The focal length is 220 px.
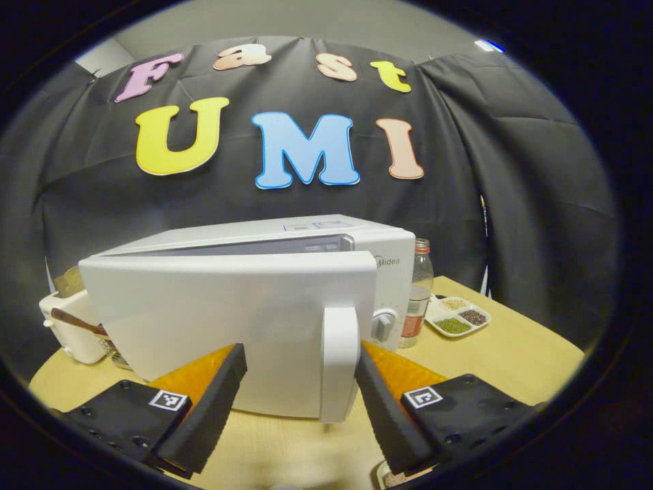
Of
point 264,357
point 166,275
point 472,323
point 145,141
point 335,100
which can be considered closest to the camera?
point 166,275

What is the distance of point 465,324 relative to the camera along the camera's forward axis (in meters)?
0.422

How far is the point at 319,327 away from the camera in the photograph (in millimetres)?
156

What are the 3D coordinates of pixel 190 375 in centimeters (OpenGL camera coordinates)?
(-7.0, -8.1, -8.0)

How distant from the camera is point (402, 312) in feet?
0.876

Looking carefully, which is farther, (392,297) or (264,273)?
(392,297)

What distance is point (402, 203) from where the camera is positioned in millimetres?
835

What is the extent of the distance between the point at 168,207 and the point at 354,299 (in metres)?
0.679

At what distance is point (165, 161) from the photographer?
0.524 m

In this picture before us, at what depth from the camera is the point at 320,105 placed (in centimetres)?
70.5

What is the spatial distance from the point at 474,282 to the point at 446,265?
283 mm

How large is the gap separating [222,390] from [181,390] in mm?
22

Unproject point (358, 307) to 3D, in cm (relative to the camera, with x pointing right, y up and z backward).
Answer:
(2.4, -5.2, -15.4)

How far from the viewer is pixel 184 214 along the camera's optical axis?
1.895 ft

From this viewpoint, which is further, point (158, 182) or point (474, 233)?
point (474, 233)

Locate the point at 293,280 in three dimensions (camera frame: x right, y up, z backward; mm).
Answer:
(-22, -27, -146)

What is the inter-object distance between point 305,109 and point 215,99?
35.4 centimetres

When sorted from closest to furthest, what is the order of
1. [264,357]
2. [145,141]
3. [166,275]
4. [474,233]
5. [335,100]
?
1. [166,275]
2. [264,357]
3. [145,141]
4. [335,100]
5. [474,233]

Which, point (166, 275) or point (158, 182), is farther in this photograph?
point (158, 182)

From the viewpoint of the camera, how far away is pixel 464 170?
0.896m

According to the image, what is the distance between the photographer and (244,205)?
656 mm

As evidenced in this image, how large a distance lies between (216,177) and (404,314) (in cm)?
67.2

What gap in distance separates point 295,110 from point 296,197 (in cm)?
40.0
